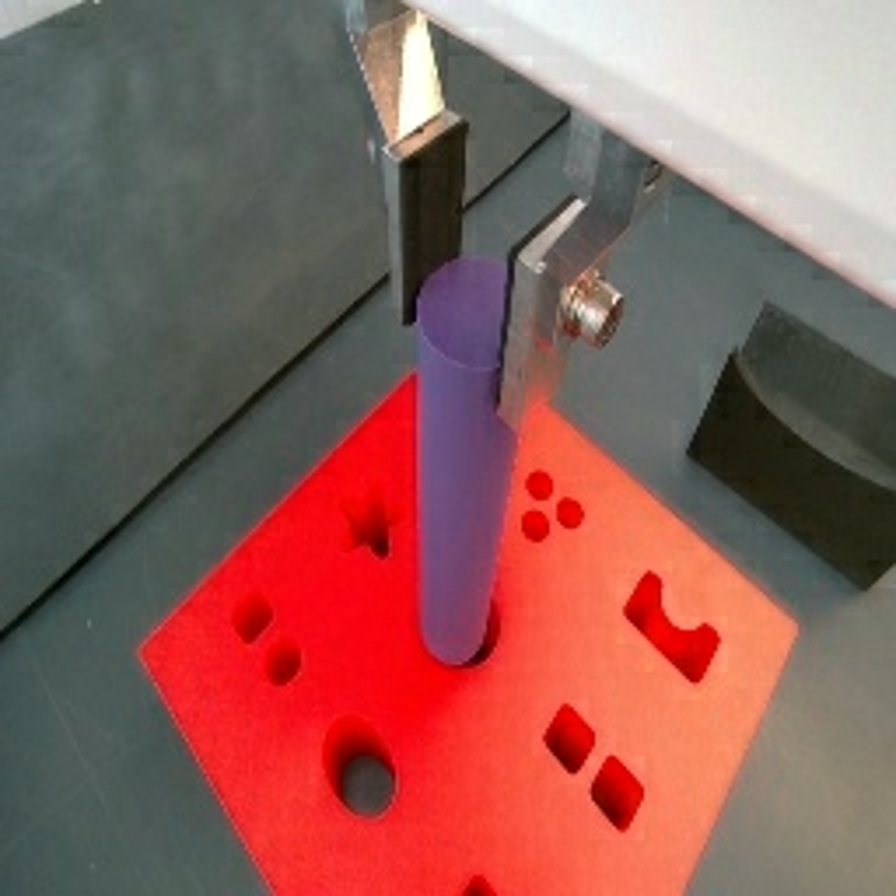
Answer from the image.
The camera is 305 millimeters above the table.
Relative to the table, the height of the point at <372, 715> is 50 millimeters.
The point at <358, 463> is 49 millimeters above the table.
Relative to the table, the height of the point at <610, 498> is 51 millimeters.
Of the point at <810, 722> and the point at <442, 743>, the point at <810, 722> is lower.
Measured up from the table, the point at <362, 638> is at 50 millimeters.
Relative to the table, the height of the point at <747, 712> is 50 millimeters.
